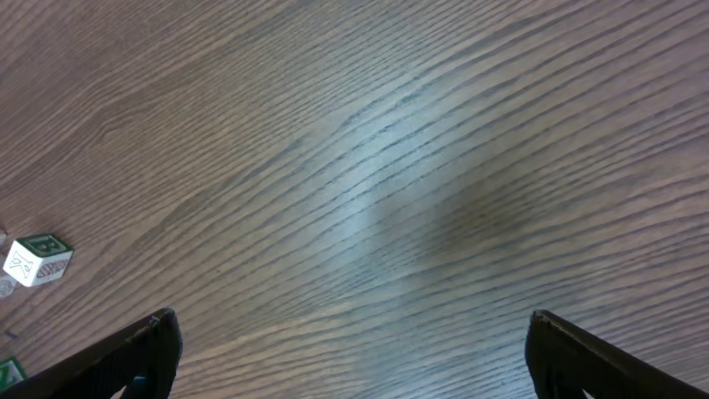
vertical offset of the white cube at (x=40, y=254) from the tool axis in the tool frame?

3.7in down

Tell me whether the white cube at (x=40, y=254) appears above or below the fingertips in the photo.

above

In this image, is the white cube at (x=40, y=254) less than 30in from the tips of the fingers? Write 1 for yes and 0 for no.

1

